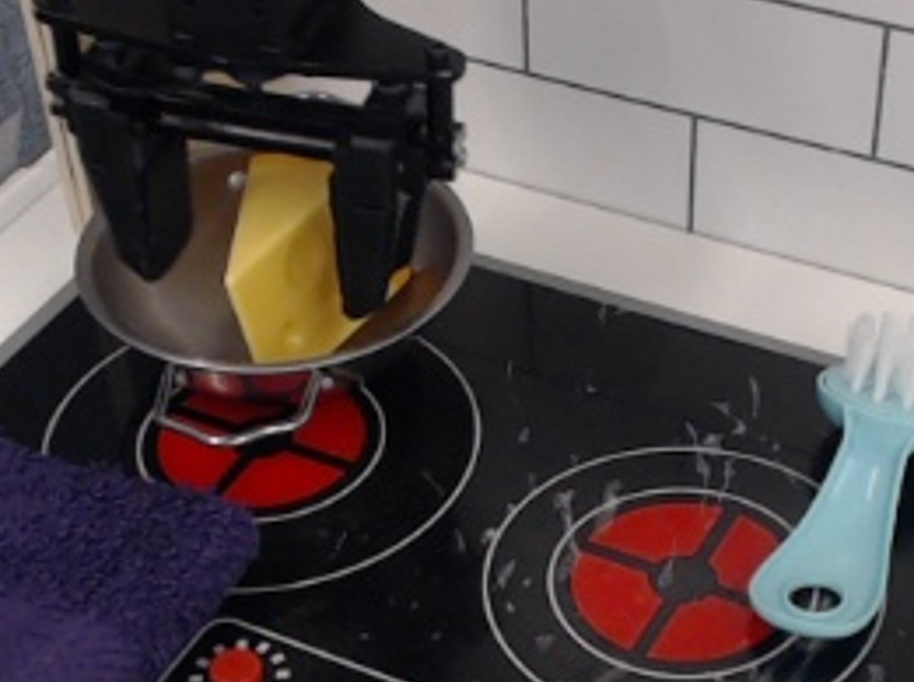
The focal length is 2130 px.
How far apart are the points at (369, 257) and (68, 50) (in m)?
0.085
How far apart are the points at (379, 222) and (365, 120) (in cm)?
2.4
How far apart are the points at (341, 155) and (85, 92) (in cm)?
6.3
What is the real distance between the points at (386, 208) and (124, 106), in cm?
6.6
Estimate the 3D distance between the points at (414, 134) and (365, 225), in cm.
2.4
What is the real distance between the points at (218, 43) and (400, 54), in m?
0.041
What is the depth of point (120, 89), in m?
0.497
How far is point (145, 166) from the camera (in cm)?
50.9
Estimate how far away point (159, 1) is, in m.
0.494
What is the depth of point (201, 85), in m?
0.502
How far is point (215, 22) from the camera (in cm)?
47.3
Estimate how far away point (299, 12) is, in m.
0.476
